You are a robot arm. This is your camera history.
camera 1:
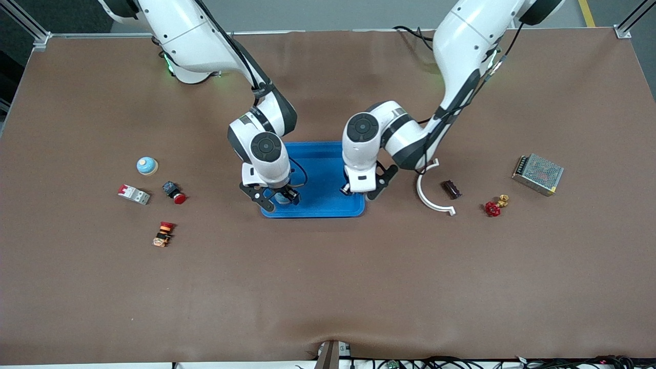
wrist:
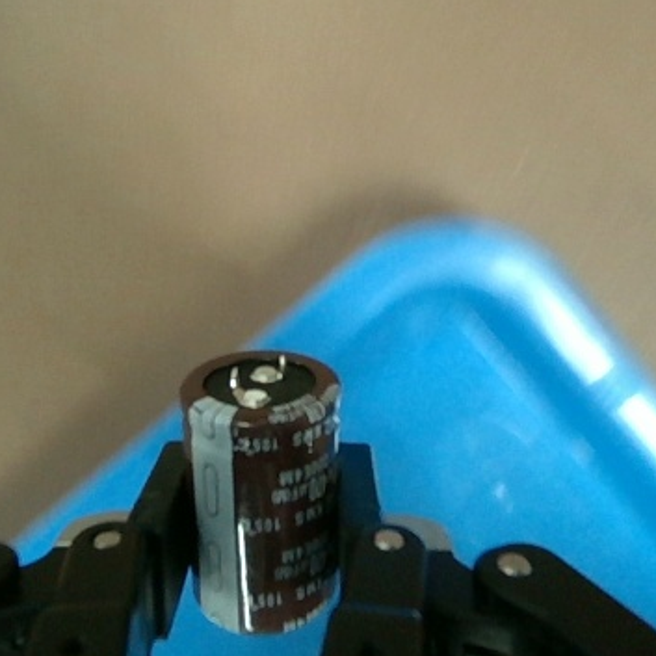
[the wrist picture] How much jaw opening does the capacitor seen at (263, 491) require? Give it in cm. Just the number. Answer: 2.6
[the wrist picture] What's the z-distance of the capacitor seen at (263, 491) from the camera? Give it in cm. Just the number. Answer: 12.5
